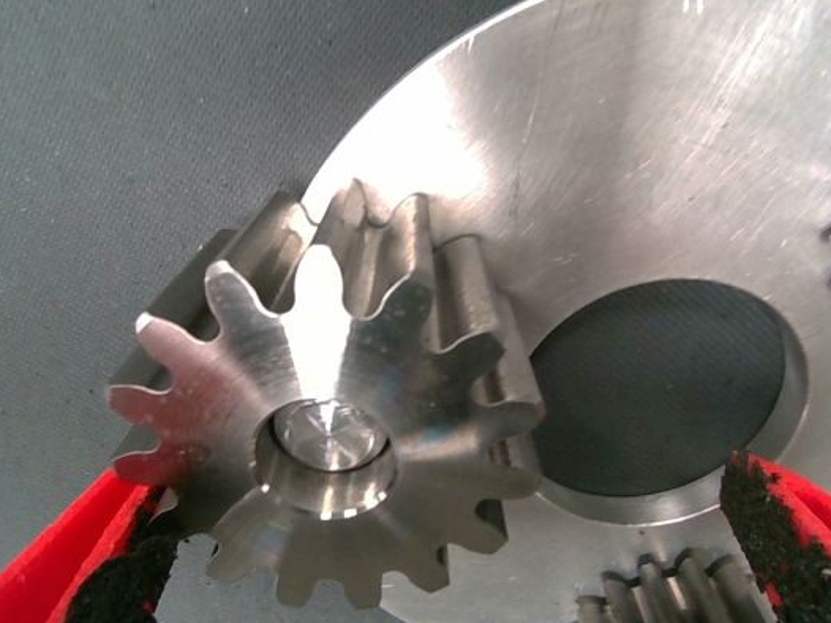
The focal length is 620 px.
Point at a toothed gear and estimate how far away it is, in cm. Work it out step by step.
Position in the image: (340, 437)
Edge pixels: (207, 531), (488, 283)
Apparent size = sqrt((488 - 207)^2 + (531 - 283)^2) = 375 px
Actual size: about 4.7 cm
Distance = focal length * actual size / apparent size = 620 * 4.7 / 375 = 7.8 cm
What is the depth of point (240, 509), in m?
0.08
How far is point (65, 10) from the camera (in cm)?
8.6
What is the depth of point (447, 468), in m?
0.07
